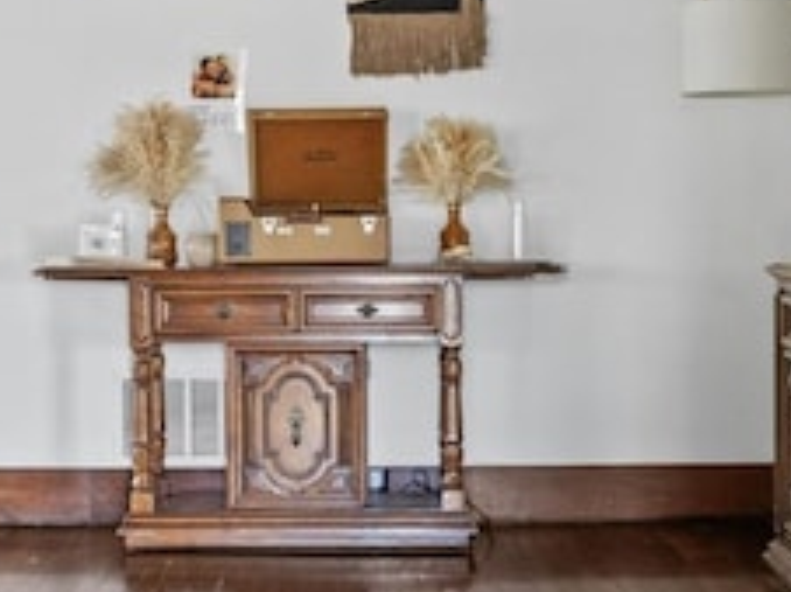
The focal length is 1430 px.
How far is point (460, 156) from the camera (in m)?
4.49
